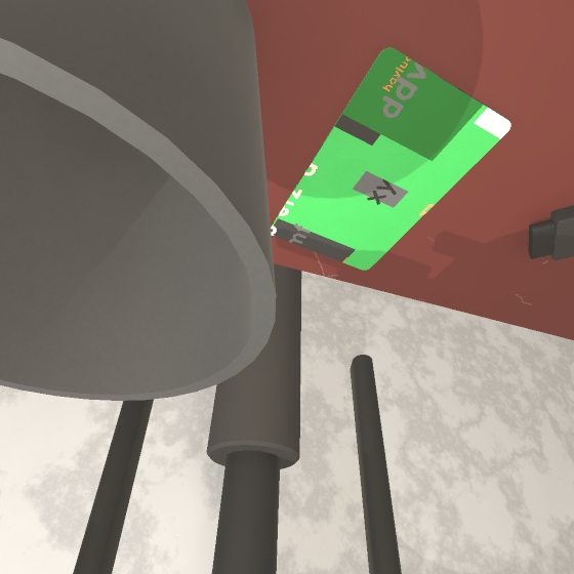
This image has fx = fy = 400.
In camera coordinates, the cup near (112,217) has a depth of 106 mm.
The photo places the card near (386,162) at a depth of 147 mm.
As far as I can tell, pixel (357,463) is 464 mm from the camera.
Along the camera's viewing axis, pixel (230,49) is 69 mm out.
